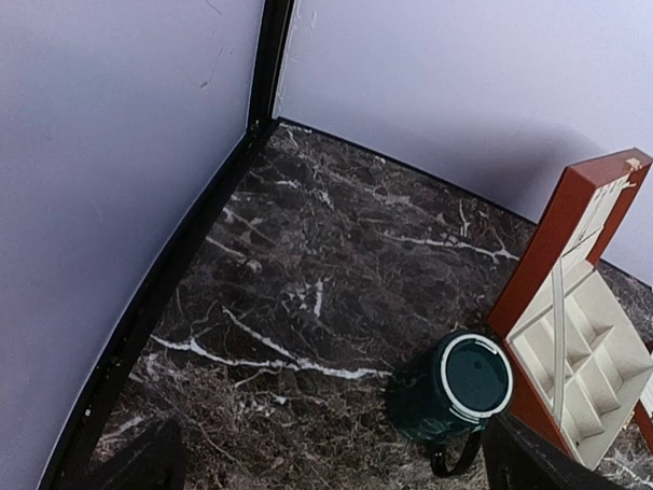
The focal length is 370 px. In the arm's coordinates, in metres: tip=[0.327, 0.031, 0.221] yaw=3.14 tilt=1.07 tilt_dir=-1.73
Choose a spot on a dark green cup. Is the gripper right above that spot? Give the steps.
Dark green cup: at (457, 385)
Where the gripper would land: (266, 467)
Gap right in the image ~ 0.128 m
Gap up in the image ~ 0.053 m
Image right, in the arm's axes = (cos(yaw), sin(yaw)) = (cos(3.14), sin(3.14)) = (-1.000, 0.002)
Image up, in the arm's axes = (-sin(yaw), cos(yaw)) = (-0.002, -1.000)
Move = gap right * image right + gap up * image up = 0.128 * (-1.000, 0.002) + 0.053 * (-0.002, -1.000) = (-0.128, -0.053) m
Target = tip + move = (0.327, 0.031) + (-0.128, -0.053) = (0.199, -0.022) m
Length of the move = sqrt((-0.128)**2 + (-0.053)**2) = 0.139 m
Lined up (within 0.02 m)? 0.139 >= 0.02, so no
